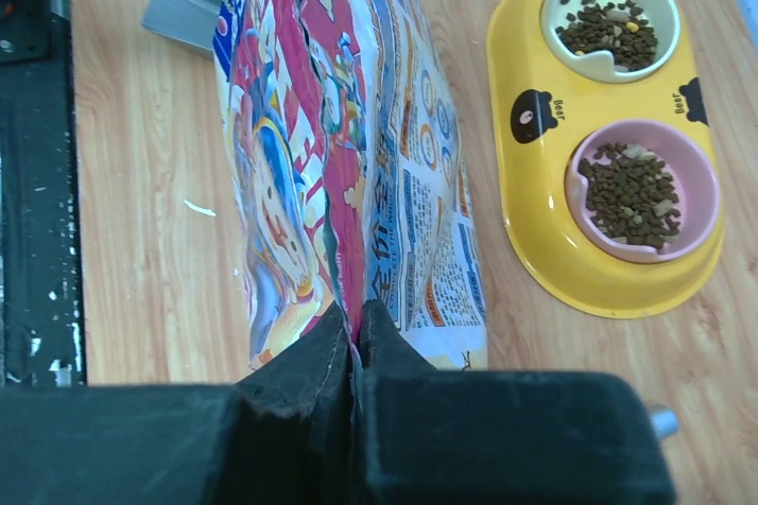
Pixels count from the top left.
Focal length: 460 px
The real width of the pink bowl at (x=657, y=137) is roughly 12.7 cm.
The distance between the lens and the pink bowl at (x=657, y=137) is 40.5 cm.
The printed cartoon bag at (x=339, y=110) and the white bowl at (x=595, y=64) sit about 35.0 cm from each other.
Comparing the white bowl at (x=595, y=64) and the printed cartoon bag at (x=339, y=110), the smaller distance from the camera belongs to the printed cartoon bag.
